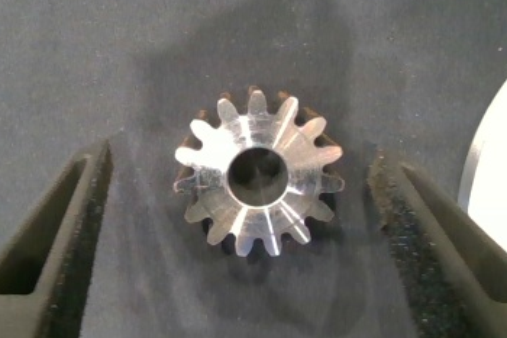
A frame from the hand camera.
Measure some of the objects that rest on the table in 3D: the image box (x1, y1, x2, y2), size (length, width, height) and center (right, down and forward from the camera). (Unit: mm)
1. silver metal gear: [174, 87, 343, 257], [40, 40, 27], [0, -1, 129] mm

